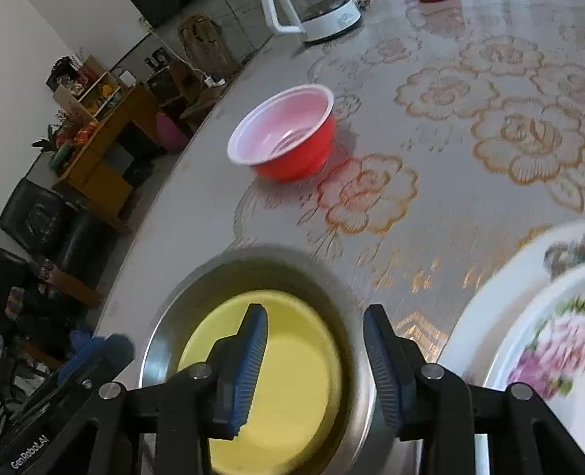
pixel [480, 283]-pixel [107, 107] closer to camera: pixel [480, 283]
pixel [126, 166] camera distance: 2.78 m
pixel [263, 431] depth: 0.18 m
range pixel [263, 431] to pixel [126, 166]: 3.21 m
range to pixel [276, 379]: 0.20 m
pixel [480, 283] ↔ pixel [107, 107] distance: 3.23 m
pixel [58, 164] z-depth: 2.10 m
